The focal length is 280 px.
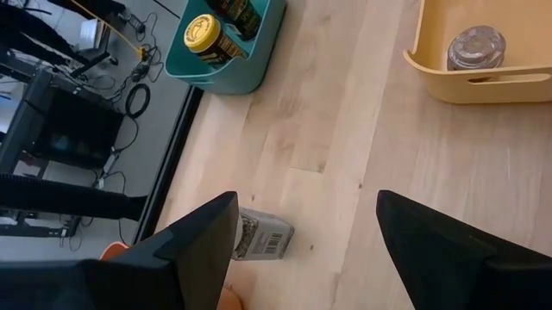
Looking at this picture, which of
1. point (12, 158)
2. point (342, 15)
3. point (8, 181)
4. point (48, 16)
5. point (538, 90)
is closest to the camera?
point (538, 90)

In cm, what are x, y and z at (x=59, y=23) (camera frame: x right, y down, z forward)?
(-217.2, -133.6, 275.0)

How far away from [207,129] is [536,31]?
40.7 cm

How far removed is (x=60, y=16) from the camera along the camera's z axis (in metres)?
2.755

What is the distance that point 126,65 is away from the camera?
99.07 inches

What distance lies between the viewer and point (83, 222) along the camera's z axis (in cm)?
220.8

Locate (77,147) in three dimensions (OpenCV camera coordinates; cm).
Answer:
(-149.5, -7.5, 205.8)

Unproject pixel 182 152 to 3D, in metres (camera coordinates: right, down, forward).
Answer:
(-0.159, -0.008, 0.462)

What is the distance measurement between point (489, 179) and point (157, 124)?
2.071 m

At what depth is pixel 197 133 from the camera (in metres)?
0.457

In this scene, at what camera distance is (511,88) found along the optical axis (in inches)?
8.49

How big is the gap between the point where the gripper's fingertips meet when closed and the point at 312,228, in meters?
0.212

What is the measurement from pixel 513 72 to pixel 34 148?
8.068ft

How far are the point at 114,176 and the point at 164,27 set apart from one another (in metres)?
1.311

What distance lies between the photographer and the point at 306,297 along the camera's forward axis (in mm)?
292

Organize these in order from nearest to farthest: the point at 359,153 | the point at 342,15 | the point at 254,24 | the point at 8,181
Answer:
the point at 359,153, the point at 342,15, the point at 254,24, the point at 8,181

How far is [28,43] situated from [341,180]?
10.735ft

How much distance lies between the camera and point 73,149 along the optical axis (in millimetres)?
2045

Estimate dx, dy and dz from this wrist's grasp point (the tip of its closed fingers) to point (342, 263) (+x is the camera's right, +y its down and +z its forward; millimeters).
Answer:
(56, 89, 174)

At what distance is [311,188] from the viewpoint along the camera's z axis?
0.326 metres

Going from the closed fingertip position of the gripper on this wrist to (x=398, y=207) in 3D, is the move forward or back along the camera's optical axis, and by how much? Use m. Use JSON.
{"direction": "back", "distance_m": 0.021}

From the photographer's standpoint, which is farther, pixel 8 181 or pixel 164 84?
pixel 164 84

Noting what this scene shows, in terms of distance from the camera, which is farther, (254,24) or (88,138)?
(88,138)

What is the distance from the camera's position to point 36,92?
188.7 centimetres

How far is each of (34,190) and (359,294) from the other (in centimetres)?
142.2

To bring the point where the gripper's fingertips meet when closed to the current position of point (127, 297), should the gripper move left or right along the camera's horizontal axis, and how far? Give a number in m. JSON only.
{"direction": "left", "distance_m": 0.035}

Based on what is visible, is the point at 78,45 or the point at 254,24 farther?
the point at 78,45
